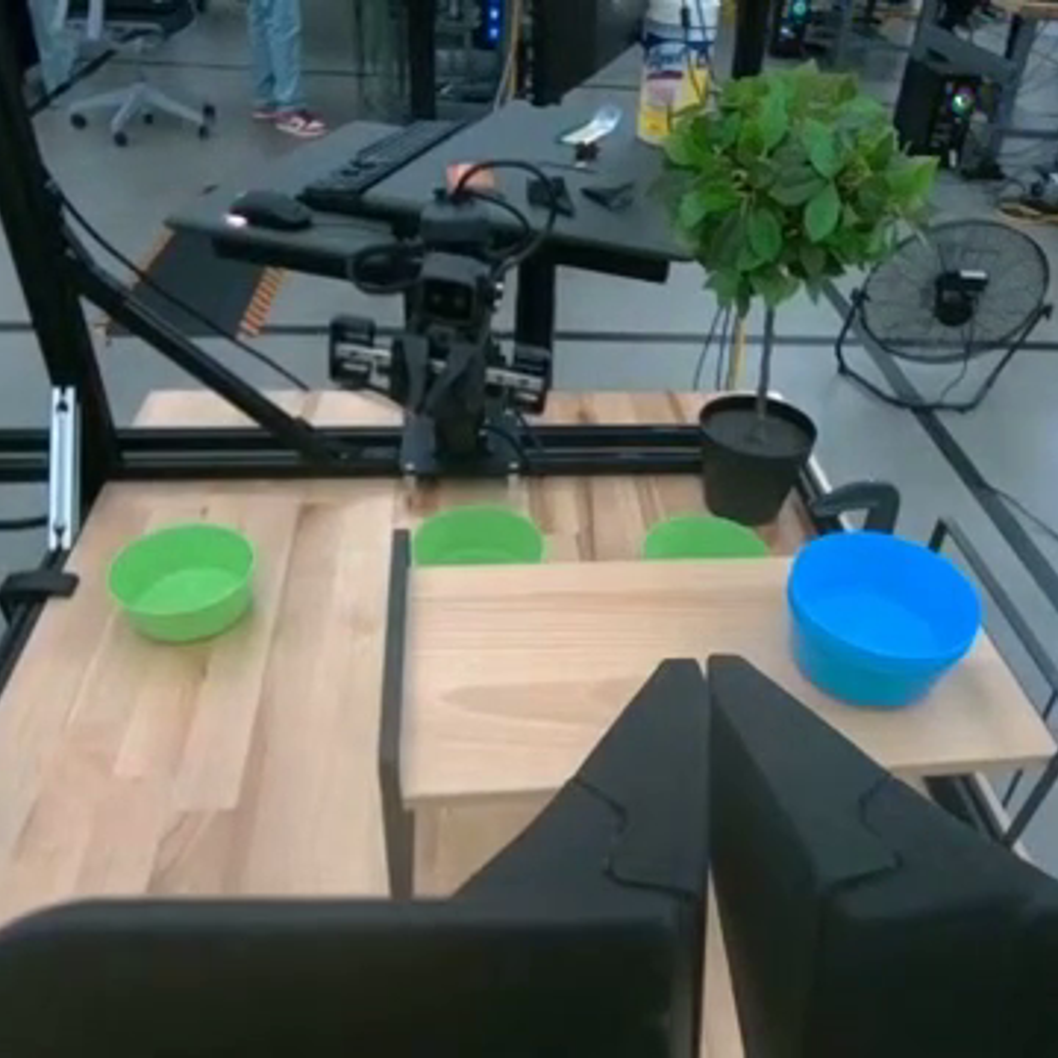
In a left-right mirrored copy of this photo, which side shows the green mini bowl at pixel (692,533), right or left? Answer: left
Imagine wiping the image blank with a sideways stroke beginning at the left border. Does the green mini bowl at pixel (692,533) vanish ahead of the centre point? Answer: no
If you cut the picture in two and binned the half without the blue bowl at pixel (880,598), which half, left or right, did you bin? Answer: left
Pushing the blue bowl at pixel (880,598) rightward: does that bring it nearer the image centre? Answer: no
